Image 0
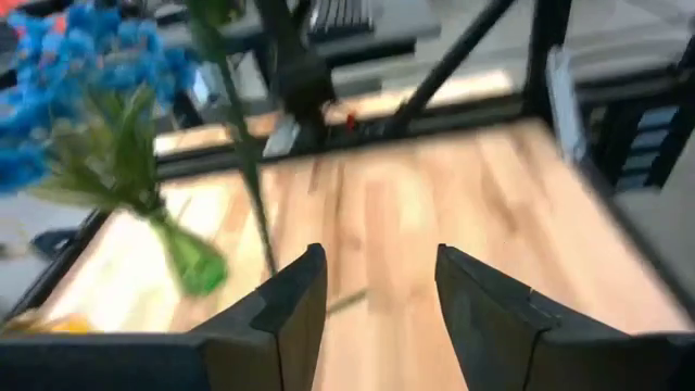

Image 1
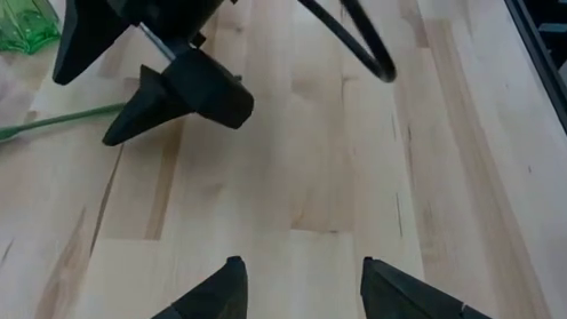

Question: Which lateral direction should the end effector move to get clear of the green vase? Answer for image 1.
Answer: right

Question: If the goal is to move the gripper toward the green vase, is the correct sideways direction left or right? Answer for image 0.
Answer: left

